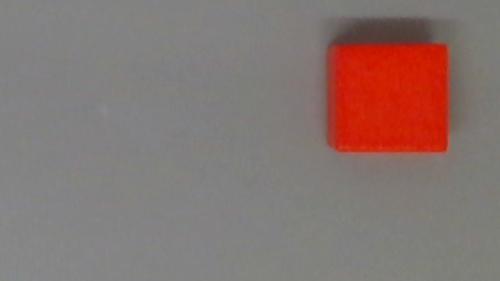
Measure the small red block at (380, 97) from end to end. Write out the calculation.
Real span ≈ 4.7 cm
Edge pixels: (328, 97), (447, 97)
Span in pixels = 447 - 328 = 119 px
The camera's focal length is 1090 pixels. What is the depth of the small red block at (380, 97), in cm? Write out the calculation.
Distance from the camera = focal length · real span / span in pixels = 1090 · 4.7 / 119 = 43.1 cm
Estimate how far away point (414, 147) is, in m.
0.44
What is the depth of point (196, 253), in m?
0.46
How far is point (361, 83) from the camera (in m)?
0.45
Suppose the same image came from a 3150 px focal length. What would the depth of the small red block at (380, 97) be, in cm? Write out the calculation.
Distance from the camera = focal length · real span / span in pixels = 3150 · 4.7 / 119 = 124.4 cm
